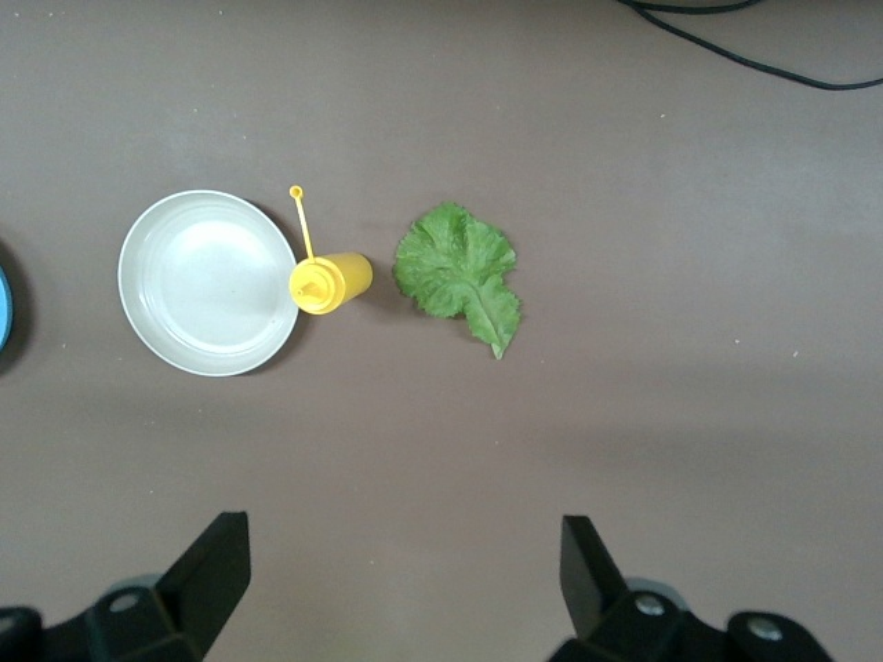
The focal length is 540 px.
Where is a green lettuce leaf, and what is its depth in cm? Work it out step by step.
Location: (455, 258)
Edges: (406, 235), (519, 307)
Span in pixels = sqrt((519 - 406)^2 + (307 - 235)^2) = 134 px
Actual span ≈ 14.2 cm
Depth = focal length * actual span / span in pixels = 540 * 14.2 / 134 = 57.2 cm
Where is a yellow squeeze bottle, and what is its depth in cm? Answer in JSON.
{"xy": [323, 282], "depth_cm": 43.0}
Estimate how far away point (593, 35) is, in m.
0.53
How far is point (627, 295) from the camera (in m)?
0.57
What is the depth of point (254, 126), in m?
0.56
